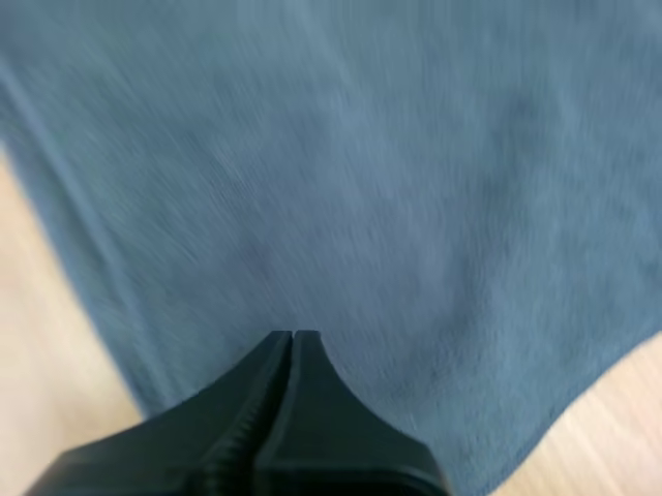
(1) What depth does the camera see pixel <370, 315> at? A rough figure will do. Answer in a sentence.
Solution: The depth is 6 inches.
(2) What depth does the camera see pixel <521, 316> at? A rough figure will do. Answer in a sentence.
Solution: The depth is 6 inches.
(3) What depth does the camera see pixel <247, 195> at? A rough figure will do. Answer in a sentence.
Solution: The depth is 5 inches.
